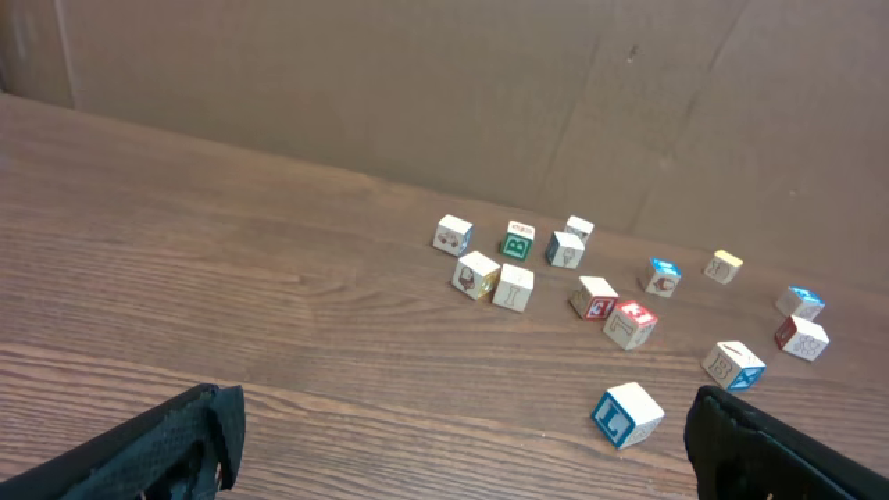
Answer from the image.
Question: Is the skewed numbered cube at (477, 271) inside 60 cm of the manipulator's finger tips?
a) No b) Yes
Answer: b) Yes

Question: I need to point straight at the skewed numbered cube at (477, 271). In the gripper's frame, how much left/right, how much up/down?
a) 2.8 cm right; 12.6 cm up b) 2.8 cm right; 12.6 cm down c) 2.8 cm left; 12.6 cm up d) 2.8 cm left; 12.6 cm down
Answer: b) 2.8 cm right; 12.6 cm down

